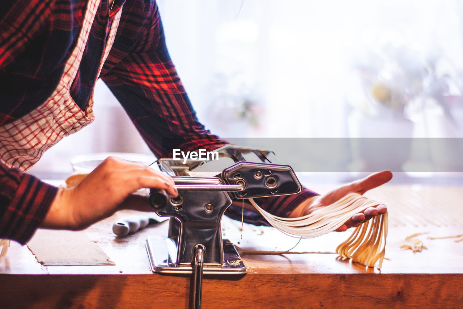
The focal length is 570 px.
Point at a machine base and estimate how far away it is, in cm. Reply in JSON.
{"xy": [169, 257], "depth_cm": 80.2}
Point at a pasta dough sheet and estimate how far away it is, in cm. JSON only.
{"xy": [66, 249], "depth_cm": 85.4}
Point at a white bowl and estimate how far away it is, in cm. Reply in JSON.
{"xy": [99, 158], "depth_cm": 124.7}
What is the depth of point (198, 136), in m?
0.975
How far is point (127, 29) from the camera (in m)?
0.894
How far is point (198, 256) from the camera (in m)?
0.751
